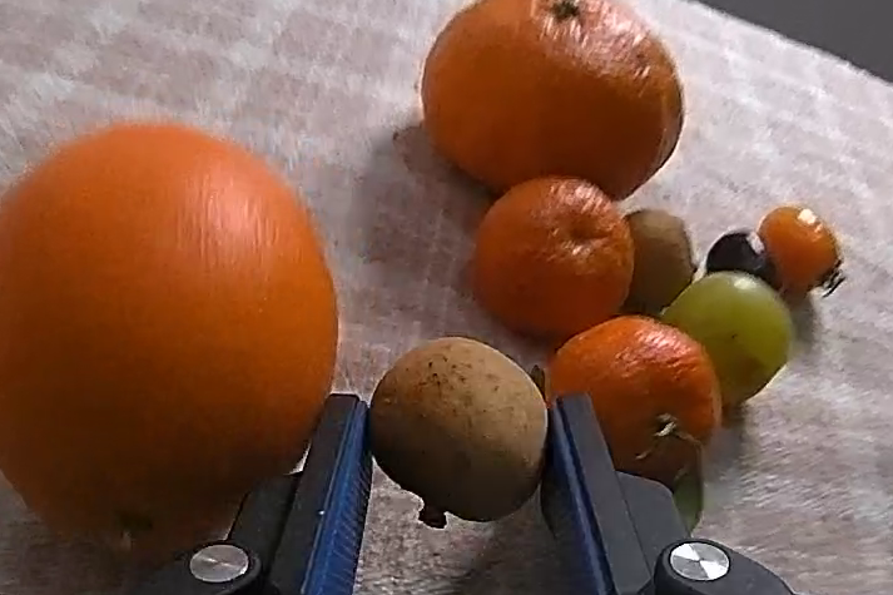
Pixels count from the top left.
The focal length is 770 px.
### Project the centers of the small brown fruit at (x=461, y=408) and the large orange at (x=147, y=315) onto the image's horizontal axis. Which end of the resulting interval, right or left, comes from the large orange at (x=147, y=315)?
left

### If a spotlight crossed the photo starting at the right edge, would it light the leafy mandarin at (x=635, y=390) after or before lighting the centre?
before

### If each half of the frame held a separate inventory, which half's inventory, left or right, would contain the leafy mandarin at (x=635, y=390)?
right

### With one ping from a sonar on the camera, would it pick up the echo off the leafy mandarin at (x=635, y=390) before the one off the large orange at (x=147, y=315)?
no

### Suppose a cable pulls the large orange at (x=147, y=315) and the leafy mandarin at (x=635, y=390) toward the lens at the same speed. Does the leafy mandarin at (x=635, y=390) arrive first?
no

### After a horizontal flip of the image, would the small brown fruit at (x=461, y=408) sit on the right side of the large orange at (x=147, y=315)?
no

